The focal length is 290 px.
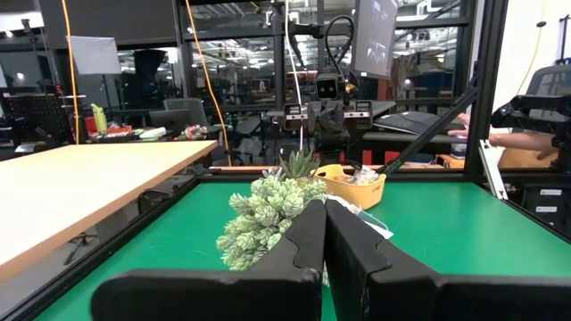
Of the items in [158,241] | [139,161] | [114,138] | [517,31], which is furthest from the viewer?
[517,31]

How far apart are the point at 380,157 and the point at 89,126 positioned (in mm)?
2299

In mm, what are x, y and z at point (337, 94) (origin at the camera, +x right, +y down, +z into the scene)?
(101, -140, 591)

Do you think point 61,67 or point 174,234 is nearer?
point 174,234

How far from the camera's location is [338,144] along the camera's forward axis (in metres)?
0.726

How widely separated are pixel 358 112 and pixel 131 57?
328.8 centimetres

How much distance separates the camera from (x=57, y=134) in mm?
1953

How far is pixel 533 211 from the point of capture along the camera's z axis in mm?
712

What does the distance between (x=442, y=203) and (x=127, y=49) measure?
345.5 cm

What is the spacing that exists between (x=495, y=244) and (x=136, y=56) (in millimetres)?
3547

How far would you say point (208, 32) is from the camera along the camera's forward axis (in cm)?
326.3

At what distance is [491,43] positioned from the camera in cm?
63.7

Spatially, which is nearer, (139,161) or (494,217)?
(494,217)

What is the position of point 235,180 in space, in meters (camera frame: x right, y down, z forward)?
(-0.143, 0.047, 0.791)

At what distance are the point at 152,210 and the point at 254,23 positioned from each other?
3207 mm

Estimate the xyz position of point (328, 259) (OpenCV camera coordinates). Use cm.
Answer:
(1.3, 3.0, 8.9)

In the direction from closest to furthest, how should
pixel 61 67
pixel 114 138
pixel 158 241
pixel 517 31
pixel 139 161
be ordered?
pixel 158 241 < pixel 139 161 < pixel 114 138 < pixel 517 31 < pixel 61 67

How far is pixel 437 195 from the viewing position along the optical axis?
64.0 cm

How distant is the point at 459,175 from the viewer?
73.3 cm

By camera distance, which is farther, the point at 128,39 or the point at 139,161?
the point at 128,39

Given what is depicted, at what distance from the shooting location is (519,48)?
8.078 ft

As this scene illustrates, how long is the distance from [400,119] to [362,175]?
24.08 inches

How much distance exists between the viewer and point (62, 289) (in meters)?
0.370
